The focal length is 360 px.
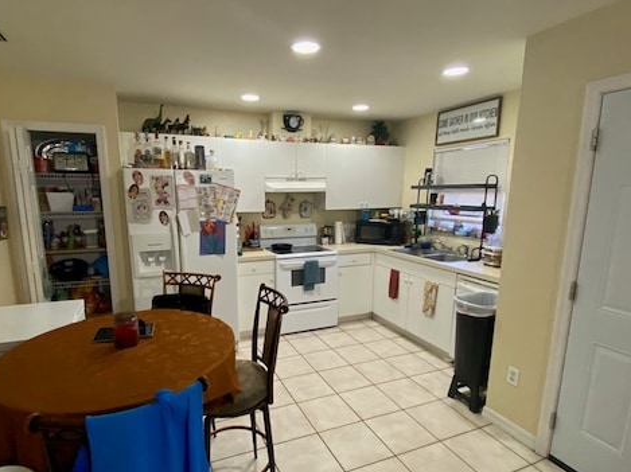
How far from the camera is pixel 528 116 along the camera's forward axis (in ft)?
7.44

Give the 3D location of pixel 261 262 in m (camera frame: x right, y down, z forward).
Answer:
(-0.57, 0.28, 3.68)

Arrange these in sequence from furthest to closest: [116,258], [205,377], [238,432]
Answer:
[116,258]
[238,432]
[205,377]

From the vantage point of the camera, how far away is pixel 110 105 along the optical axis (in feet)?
9.66

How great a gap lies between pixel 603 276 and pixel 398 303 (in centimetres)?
209

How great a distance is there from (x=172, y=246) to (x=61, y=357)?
1684 millimetres

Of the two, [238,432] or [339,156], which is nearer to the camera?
[238,432]

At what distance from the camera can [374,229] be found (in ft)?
14.8

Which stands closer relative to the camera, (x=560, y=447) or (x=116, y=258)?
(x=560, y=447)

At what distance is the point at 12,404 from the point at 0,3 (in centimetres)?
179

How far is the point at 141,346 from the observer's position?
1.61m

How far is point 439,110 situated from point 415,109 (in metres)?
0.27

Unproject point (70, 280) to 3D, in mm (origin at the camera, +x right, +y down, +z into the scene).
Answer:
(-2188, 398, 3051)

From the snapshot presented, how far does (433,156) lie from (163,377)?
375 centimetres

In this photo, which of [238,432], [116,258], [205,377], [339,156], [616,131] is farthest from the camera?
[339,156]

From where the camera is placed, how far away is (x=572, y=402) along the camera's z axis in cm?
210

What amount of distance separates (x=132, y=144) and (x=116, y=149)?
282mm

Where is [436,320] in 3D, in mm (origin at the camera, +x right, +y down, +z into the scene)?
(1100, 791, 3403)

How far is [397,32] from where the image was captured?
2.10 meters

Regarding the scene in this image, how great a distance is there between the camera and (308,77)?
2.84 meters

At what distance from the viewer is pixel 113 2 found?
167 centimetres

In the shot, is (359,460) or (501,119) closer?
(359,460)

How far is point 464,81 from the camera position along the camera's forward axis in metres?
3.05
